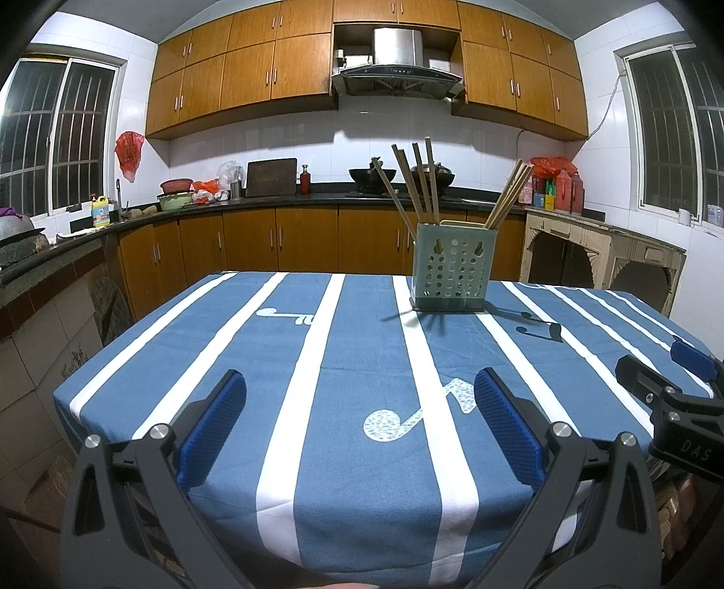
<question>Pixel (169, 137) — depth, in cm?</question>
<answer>174.8 cm</answer>
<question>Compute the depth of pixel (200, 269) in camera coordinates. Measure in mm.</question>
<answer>1704 mm</answer>
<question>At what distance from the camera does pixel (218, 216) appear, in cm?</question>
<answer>156.7 cm</answer>
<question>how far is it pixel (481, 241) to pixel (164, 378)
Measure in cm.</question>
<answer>47.9 cm</answer>
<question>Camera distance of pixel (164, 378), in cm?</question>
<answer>25.0 cm</answer>
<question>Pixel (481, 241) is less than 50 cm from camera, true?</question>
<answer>yes</answer>
